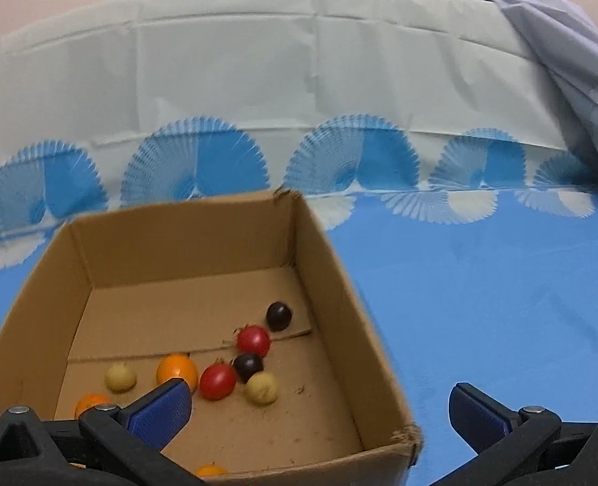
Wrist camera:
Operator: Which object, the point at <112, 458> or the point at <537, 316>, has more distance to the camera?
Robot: the point at <537, 316>
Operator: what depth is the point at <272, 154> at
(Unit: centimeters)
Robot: approx. 71.8 centimeters
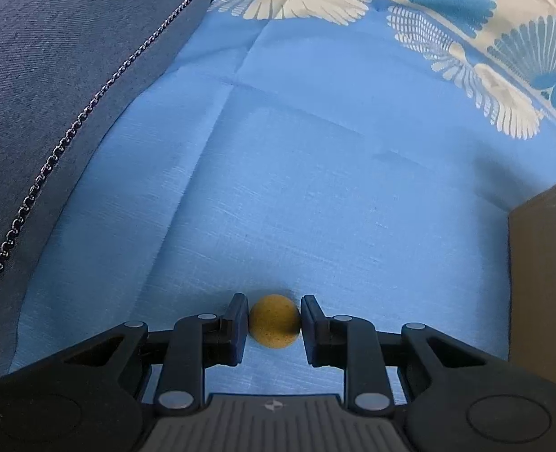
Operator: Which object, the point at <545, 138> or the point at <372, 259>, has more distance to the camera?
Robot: the point at <545, 138>
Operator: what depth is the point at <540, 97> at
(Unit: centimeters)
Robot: approx. 38.0 centimeters
